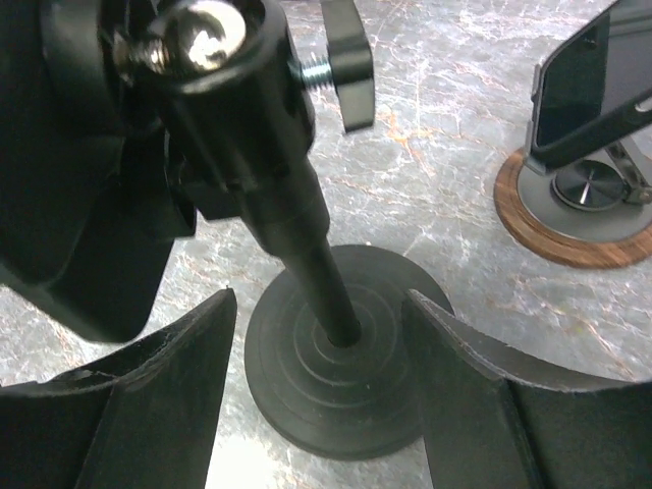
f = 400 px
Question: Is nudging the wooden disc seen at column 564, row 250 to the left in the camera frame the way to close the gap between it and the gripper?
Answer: Yes.

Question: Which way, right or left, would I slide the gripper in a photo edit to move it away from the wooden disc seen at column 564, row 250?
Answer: Left.

